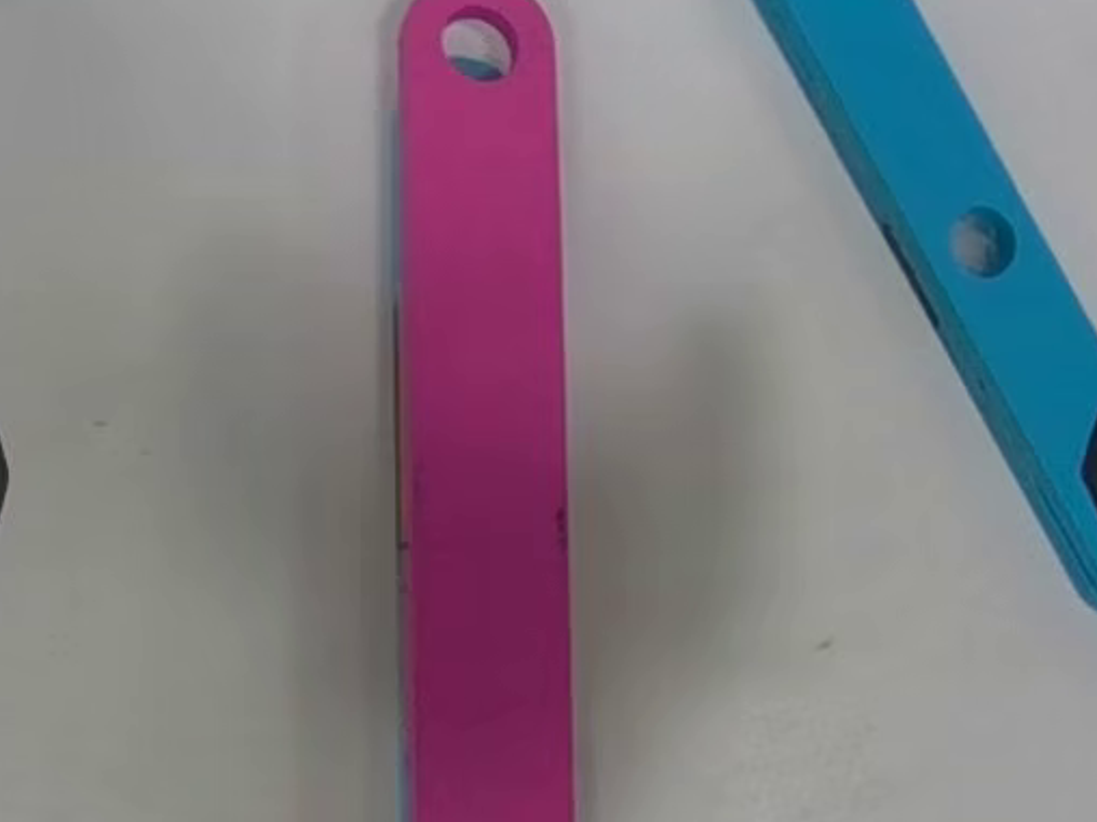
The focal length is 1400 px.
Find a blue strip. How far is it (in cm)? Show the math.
Location: (918, 162)
Opposite edges: (904, 266), (1023, 201)
Span in the image = √((1023 − 904)² + (266 − 201)²) = 136 px
Actual span ≈ 1.9 cm
Distance from the camera = focal length × actual span ÷ span in the image = 1400 × 1.9 ÷ 136 = 19.6 cm
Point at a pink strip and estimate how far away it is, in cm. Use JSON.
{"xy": [484, 510], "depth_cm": 17.1}
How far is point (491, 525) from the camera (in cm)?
17.1
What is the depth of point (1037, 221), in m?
0.202
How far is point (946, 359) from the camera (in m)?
0.196
